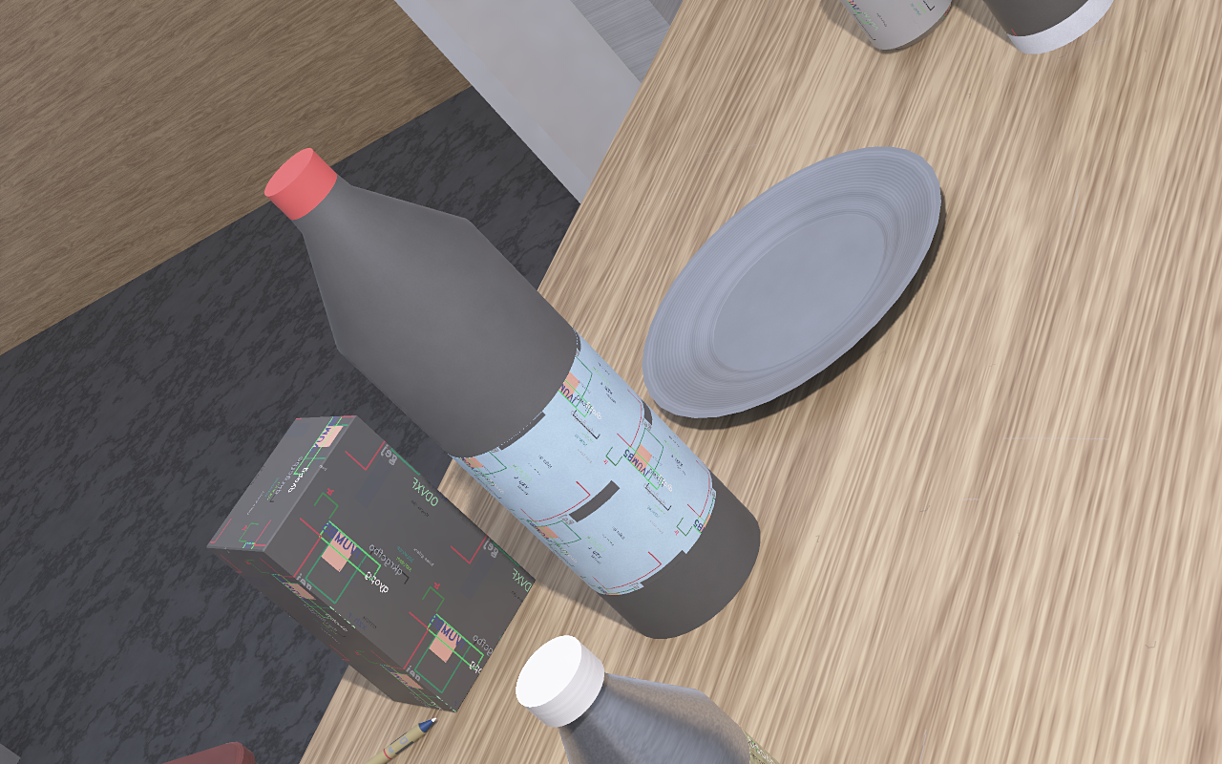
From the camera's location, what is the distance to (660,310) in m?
1.147

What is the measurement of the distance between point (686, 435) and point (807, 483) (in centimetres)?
12.5

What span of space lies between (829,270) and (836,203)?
6.0cm

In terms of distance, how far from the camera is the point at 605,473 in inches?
34.58

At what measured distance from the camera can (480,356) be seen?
83.5cm

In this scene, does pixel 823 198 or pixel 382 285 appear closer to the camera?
pixel 382 285

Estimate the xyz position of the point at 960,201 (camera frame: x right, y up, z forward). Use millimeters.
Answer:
(202, 104, 1038)

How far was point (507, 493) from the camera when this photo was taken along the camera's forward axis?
885 mm

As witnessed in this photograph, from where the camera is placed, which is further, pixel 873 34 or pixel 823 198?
pixel 873 34

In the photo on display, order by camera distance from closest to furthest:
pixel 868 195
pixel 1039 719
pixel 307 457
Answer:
pixel 1039 719
pixel 307 457
pixel 868 195

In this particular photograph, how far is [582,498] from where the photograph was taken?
2.887ft

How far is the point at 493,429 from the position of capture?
854mm

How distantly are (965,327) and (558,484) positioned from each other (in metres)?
0.241

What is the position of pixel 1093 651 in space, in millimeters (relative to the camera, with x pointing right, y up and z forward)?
(200, -112, 748)

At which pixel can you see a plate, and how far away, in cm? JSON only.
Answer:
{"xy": [791, 282], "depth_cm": 109.1}

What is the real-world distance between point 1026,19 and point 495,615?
0.472m

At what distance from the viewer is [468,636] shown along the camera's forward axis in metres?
1.029

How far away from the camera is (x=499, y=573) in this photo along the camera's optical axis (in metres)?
1.045
